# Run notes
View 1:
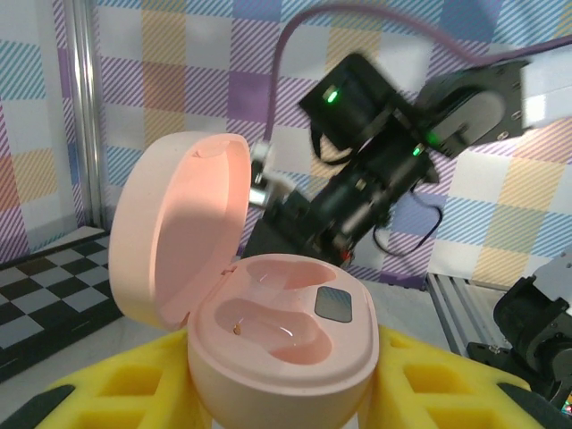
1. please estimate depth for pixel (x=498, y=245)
It's roughly 67.1 centimeters from the lens.
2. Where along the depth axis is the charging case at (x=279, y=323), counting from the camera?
7.3 centimeters, roughly.
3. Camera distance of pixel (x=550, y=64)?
Approximately 26.0 centimeters.
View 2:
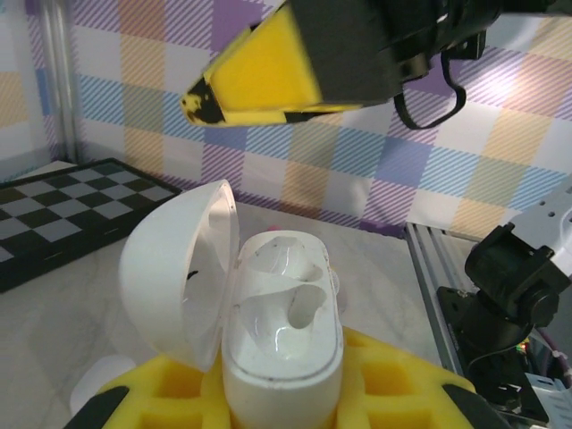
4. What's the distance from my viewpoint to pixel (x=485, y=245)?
The depth is 38.5 centimeters.
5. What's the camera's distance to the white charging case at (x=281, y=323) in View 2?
I'd estimate 6.2 centimeters.
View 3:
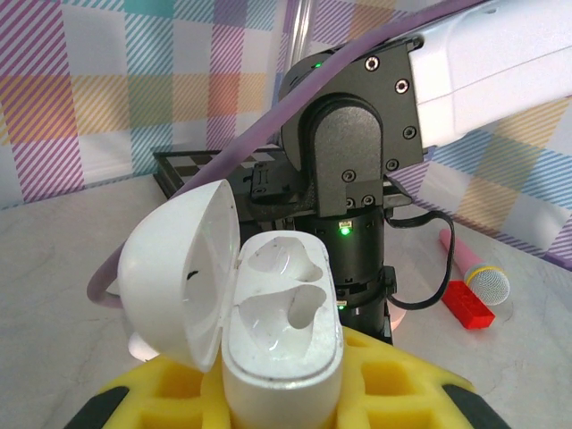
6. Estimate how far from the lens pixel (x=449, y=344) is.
I'd say 39.2 centimeters.
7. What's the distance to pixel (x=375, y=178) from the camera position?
Somewhere near 16.5 centimeters.
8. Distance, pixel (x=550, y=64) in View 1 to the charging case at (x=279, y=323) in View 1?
It comes to 30.7 centimeters.
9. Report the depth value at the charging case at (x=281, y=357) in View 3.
5.4 centimeters or so.
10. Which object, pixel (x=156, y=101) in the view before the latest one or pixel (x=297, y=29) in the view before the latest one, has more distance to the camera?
Probably pixel (x=156, y=101) in the view before the latest one.
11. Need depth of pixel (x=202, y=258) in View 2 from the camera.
About 6.8 centimeters from the camera.
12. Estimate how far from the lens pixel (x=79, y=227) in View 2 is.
That's 45.0 centimeters.
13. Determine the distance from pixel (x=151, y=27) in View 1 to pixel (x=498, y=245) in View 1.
approx 78.0 centimeters
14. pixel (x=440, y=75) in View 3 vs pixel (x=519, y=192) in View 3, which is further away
Pixel (x=519, y=192) in View 3 is farther.
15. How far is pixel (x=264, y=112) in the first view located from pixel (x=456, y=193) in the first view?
Roughly 39.3 centimeters in a straight line.
